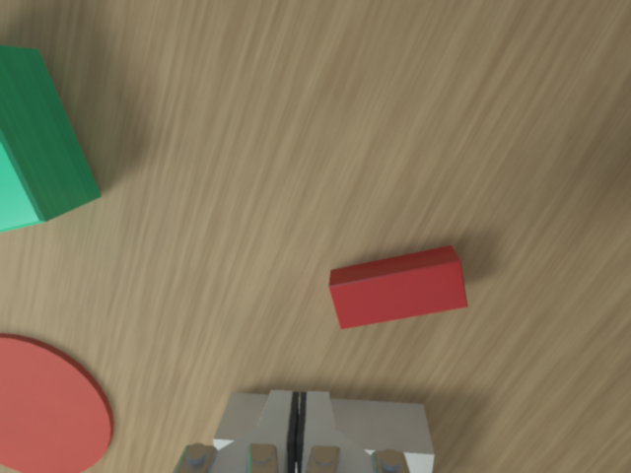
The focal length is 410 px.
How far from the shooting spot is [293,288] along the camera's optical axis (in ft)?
0.649

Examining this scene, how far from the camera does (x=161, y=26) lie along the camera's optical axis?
0.530ft

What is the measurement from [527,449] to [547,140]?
16.5cm

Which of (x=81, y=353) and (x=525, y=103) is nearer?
(x=525, y=103)

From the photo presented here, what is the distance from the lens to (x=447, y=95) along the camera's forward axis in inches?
6.35

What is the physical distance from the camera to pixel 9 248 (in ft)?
0.668

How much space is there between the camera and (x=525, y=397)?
0.684 ft

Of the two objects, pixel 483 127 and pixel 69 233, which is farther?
pixel 69 233

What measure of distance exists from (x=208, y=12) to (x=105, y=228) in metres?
0.108

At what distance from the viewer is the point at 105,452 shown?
9.79 inches

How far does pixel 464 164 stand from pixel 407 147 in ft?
0.082

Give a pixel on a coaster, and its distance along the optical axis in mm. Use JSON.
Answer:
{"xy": [49, 410], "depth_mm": 235}

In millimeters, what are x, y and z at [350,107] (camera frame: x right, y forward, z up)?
(14, 166, 53)

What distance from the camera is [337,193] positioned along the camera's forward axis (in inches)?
7.06

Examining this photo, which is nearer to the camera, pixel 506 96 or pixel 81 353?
pixel 506 96

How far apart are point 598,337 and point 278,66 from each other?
0.628 ft

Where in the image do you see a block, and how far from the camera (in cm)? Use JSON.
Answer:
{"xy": [398, 288], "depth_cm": 17.3}

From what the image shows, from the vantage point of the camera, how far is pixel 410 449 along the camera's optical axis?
0.188 m

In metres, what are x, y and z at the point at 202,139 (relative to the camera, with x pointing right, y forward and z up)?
(-0.049, 0.176, 0.042)
